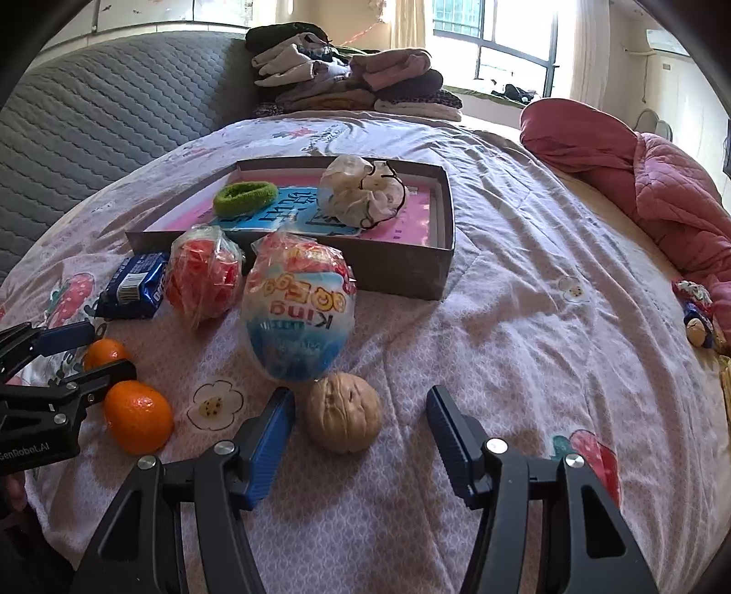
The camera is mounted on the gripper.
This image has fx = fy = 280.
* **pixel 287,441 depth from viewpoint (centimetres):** 11
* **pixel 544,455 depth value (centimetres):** 9
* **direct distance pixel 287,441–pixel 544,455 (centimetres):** 11
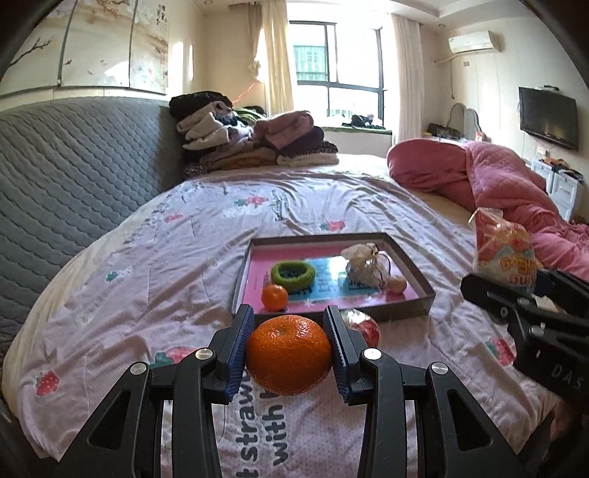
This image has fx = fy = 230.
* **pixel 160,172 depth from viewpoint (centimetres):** 102
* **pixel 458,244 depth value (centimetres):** 45
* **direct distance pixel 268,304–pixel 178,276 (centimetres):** 20
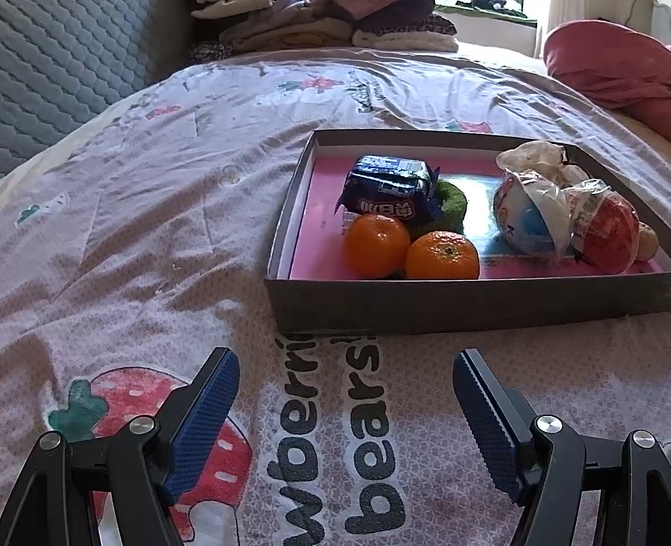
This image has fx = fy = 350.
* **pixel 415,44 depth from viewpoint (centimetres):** 100
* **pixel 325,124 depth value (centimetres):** 41
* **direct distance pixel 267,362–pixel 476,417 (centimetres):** 10
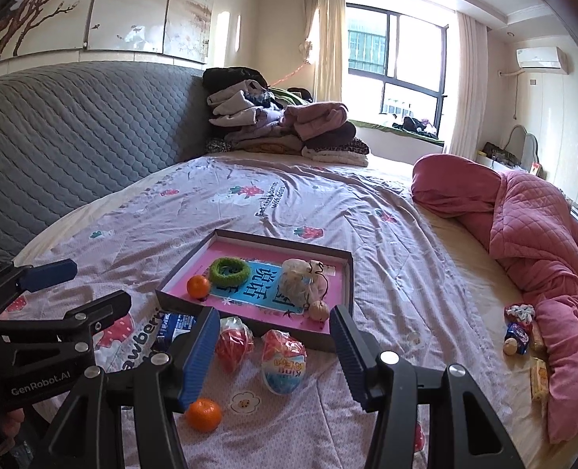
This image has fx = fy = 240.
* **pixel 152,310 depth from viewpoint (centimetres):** 33
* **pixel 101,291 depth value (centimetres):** 33
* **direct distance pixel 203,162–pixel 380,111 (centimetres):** 290
